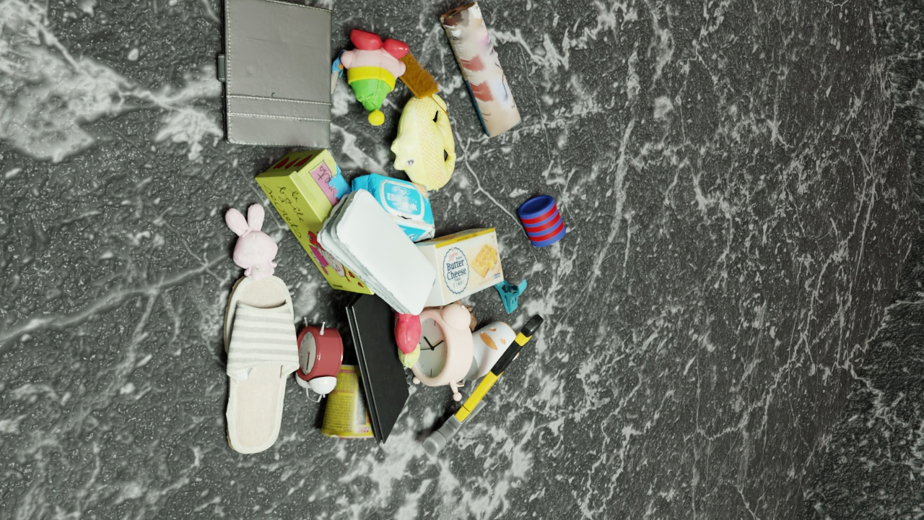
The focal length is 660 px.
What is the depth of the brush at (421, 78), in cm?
109.1
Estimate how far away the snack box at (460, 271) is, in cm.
115.8
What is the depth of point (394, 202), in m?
1.050
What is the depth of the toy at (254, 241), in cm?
95.9
